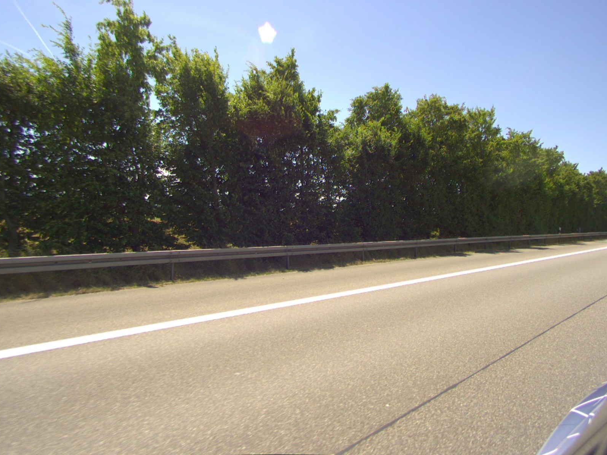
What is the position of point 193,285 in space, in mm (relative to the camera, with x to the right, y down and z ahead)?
(-2605, 1314, 8786)

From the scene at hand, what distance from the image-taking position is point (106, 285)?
9.28 metres

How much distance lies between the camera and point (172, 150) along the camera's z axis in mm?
12764

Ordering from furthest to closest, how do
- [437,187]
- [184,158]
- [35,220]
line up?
[437,187] > [184,158] > [35,220]

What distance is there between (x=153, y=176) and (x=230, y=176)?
3.03 m

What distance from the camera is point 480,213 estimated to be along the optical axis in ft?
95.2

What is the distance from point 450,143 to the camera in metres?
24.6

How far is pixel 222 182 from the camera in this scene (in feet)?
47.8

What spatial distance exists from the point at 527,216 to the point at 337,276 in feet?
104

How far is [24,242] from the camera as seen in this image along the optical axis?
1012cm

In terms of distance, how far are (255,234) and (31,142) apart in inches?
302

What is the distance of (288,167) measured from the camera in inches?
620

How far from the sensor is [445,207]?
25.2 meters

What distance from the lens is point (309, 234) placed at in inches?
661

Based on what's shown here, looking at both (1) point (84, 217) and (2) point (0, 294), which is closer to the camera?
(2) point (0, 294)

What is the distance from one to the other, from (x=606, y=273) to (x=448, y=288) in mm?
6403

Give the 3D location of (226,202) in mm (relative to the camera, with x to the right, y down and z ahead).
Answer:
(-2871, -883, 13844)

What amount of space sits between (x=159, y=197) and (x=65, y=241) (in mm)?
3003

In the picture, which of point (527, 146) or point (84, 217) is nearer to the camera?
point (84, 217)

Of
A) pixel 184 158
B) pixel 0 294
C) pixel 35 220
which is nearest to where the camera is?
pixel 0 294

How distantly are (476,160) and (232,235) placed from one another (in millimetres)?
19344

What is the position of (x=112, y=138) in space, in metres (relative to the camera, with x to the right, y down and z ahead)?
(-5.72, -2.56, 10.96)

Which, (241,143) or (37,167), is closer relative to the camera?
(37,167)
